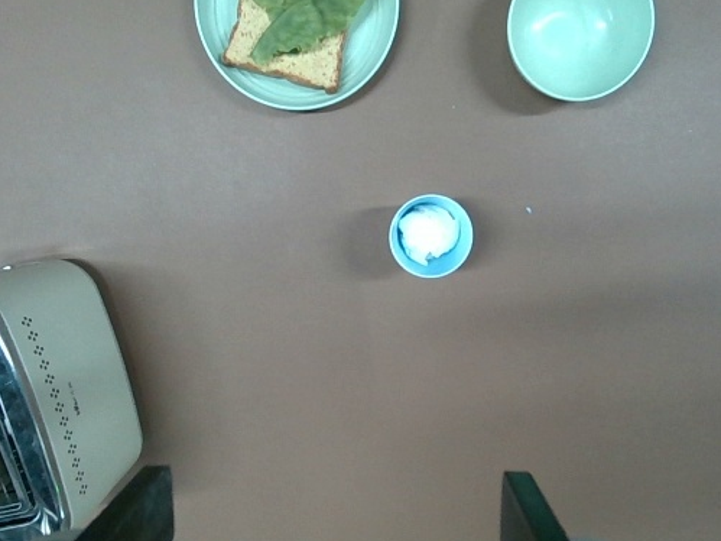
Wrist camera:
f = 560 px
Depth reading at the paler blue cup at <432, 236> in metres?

0.556 m

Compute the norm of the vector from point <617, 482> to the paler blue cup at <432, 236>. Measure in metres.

0.370 m

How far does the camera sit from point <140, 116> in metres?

0.591 m

